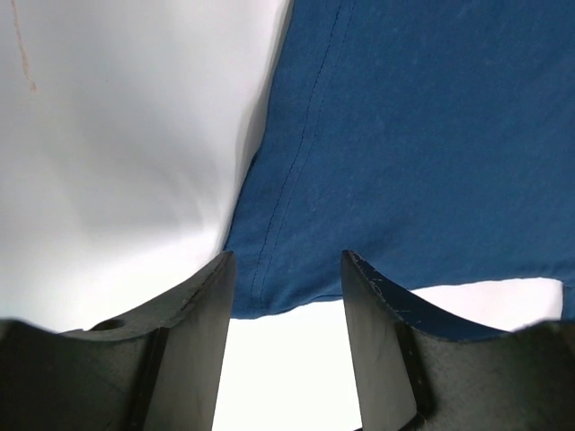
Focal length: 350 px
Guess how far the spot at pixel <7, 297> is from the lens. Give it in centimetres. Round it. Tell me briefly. 14 centimetres or so.
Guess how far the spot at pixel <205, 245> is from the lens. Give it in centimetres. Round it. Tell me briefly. 16 centimetres or so.
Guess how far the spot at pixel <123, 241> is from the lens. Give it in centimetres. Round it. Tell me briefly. 14 centimetres or so.
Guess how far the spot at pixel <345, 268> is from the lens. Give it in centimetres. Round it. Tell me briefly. 14 centimetres or so.
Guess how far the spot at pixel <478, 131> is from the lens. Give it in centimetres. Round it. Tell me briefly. 20 centimetres or so.
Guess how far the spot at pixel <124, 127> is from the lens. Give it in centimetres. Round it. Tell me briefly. 13 centimetres or so.
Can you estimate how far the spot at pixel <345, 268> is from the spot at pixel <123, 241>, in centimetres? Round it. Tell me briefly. Straight line: 9 centimetres.
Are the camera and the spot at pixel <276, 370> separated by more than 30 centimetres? no
